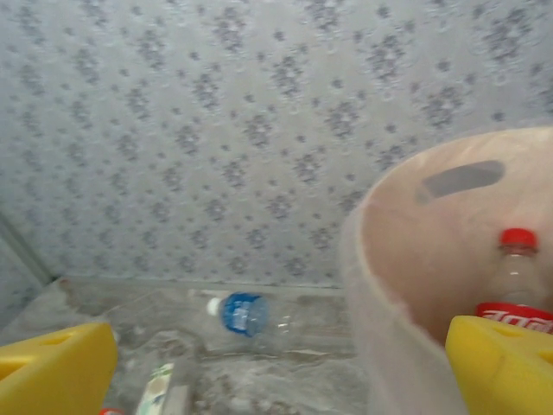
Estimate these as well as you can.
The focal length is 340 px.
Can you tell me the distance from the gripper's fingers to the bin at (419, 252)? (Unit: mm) The bin at (419, 252) is 270 mm away.
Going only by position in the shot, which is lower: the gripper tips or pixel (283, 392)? Pixel (283, 392) is lower in the shot.
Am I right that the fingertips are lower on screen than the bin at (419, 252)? Yes.
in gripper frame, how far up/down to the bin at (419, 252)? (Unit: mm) For the arm to point straight at the bin at (419, 252), its up/down shift in the end effector's frame is 107 mm down.
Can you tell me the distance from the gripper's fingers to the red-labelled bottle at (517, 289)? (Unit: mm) The red-labelled bottle at (517, 289) is 337 mm away.
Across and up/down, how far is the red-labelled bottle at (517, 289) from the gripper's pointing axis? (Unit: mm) It's 237 mm right and 142 mm down in the gripper's frame.
